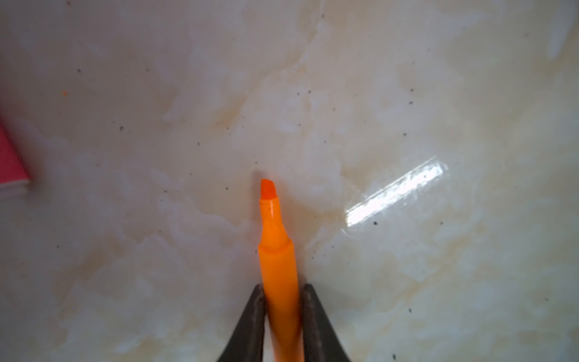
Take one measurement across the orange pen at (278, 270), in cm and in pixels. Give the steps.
Physical size: about 1.4 cm
Edge pixels: (261, 273), (296, 268)
Size in the image = sqrt((296 - 261)^2 + (273 - 268)^2) = 35 px
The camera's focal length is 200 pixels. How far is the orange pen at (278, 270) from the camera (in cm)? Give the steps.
Distance = focal length * physical size / size in the image = 200 * 1.4 / 35 = 8.0 cm
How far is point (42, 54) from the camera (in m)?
0.082
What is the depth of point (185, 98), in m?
0.082
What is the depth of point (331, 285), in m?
0.095
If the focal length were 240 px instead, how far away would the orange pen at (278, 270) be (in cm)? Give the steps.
Distance = focal length * physical size / size in the image = 240 * 1.4 / 35 = 9.6 cm
